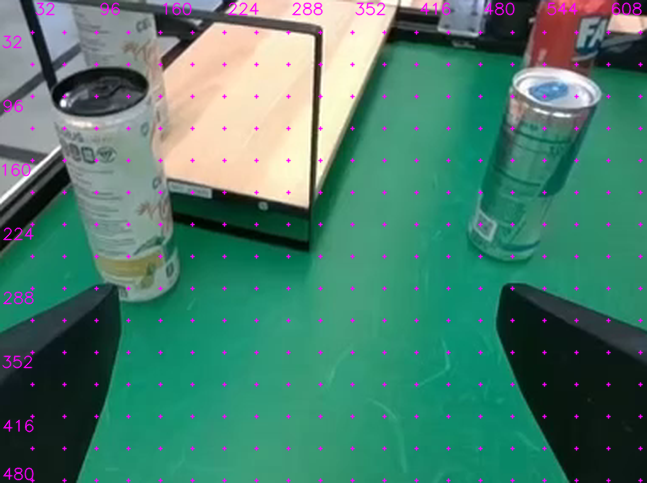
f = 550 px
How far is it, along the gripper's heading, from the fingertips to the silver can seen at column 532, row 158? about 25.1 centimeters
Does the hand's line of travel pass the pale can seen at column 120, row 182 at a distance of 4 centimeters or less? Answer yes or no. no
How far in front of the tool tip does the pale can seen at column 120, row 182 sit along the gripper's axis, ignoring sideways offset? about 20.5 centimeters
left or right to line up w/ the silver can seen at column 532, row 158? right
